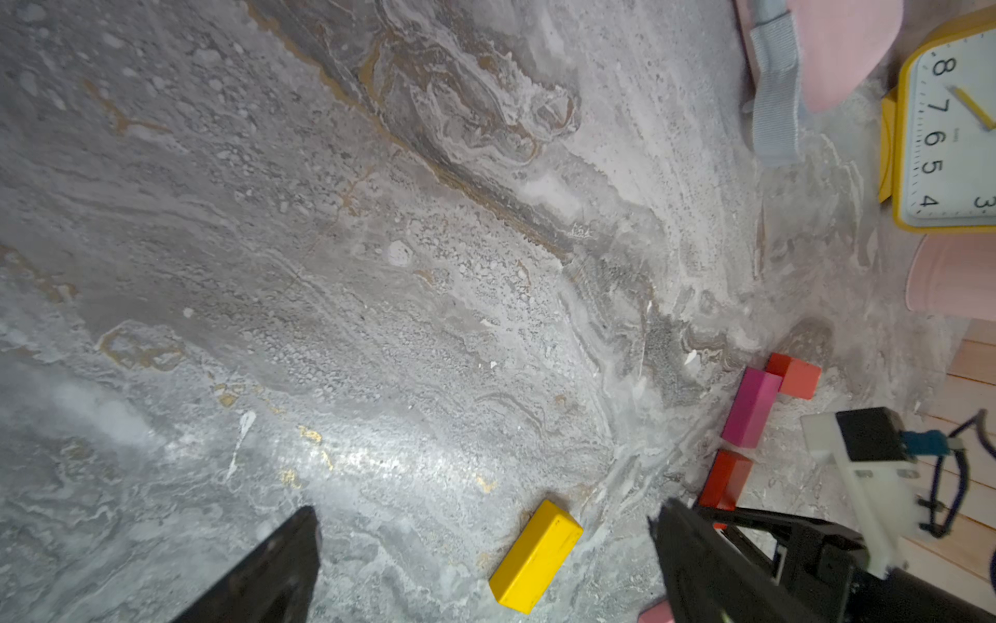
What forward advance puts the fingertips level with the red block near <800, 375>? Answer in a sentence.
In the gripper's forward direction, the gap from the tips to the red block near <800, 375> measures 18.0 cm.
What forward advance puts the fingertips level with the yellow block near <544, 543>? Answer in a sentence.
In the gripper's forward direction, the gap from the tips to the yellow block near <544, 543> measures 6.6 cm.
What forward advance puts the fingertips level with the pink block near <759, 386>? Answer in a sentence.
In the gripper's forward direction, the gap from the tips to the pink block near <759, 386> measures 15.9 cm.
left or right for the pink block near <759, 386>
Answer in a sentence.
Compared with the jaws, the pink block near <759, 386> is off to the right.
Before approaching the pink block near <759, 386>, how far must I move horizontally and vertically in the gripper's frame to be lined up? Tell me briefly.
Move the gripper 21.2 cm right and 7.9 cm down.
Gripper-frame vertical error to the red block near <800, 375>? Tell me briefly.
The gripper should go 8.4 cm down.
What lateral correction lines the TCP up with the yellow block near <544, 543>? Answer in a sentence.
With respect to the gripper tips, the lateral displacement of the yellow block near <544, 543> is 3.3 cm right.
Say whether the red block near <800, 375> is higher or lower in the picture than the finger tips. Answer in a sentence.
In the picture, the red block near <800, 375> appears higher than the finger tips.
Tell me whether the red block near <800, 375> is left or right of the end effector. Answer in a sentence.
With the gripper as reference, the red block near <800, 375> sits to the right.
